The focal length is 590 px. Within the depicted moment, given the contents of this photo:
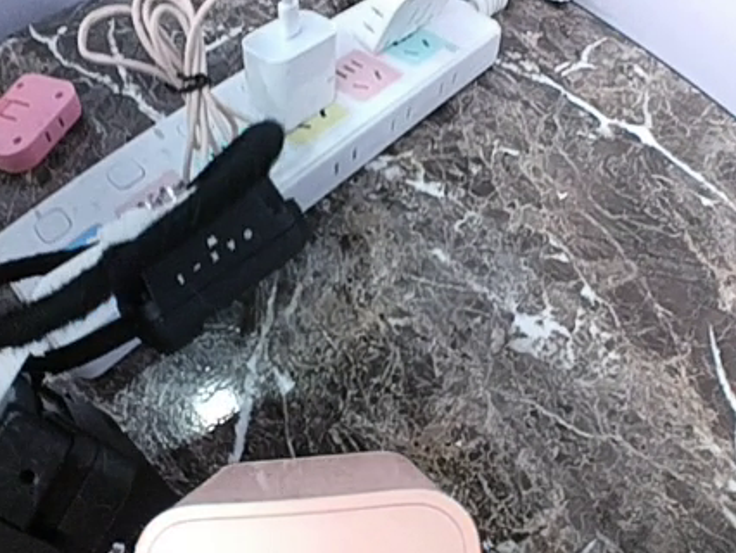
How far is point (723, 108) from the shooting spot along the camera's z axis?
379 millimetres

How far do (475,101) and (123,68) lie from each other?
22.2 cm

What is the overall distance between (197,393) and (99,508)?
137 mm

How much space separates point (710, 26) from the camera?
354 mm

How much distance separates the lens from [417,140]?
314mm

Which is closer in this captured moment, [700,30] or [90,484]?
[90,484]

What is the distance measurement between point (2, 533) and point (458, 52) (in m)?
0.308

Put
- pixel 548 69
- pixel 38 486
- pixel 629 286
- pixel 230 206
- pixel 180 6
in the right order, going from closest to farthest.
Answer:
pixel 38 486 → pixel 230 206 → pixel 180 6 → pixel 629 286 → pixel 548 69

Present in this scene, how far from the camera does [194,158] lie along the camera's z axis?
0.725 ft

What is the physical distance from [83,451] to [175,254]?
0.055 meters

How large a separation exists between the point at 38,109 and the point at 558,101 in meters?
0.311

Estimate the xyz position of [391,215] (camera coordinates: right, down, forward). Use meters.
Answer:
(0.011, -0.030, 0.286)

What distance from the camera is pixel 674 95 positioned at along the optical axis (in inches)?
14.02

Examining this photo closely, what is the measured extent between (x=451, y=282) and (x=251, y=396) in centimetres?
10.2

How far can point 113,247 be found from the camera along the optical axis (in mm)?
124

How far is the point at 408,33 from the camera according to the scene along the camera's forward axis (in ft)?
1.016

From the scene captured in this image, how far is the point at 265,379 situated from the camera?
23.7cm

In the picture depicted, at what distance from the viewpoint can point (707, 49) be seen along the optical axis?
1.200 feet

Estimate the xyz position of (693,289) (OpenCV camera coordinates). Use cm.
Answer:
(16.7, 0.8, 27.3)

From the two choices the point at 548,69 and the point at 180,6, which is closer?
the point at 180,6

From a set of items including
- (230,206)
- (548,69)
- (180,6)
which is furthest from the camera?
(548,69)

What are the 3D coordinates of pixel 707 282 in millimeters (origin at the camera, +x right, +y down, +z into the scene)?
(178, 5, 275)

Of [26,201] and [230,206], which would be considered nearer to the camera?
[230,206]
